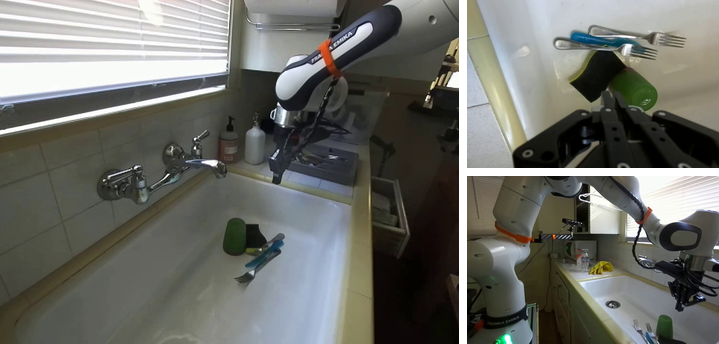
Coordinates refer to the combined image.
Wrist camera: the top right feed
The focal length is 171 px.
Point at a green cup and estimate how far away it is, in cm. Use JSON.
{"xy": [634, 86], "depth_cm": 31.4}
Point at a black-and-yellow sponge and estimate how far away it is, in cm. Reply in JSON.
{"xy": [599, 74], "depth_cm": 39.1}
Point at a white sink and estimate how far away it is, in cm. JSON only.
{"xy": [538, 93], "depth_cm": 31.1}
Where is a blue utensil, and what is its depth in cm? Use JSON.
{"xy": [601, 41], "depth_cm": 36.5}
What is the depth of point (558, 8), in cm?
33.6
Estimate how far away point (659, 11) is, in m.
0.36
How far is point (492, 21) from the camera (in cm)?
19.8
